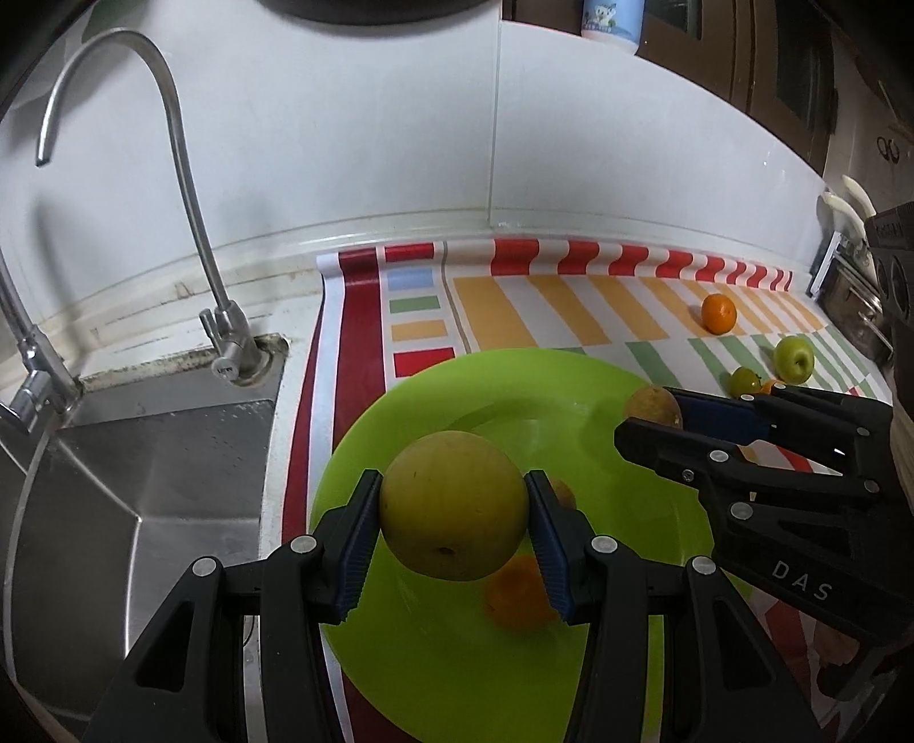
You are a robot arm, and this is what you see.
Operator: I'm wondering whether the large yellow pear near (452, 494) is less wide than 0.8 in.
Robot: no
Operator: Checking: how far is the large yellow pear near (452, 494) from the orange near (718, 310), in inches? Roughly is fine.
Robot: ~13 in
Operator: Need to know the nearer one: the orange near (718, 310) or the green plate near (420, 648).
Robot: Looks like the green plate.
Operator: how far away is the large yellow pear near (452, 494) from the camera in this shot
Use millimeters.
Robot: Roughly 95 mm.
